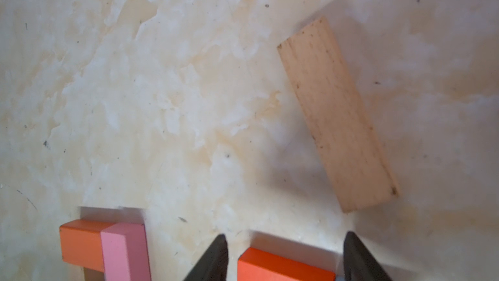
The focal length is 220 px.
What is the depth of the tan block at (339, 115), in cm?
9.0
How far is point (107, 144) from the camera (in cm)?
17.6
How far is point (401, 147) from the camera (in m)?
0.10
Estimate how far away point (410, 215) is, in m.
0.10
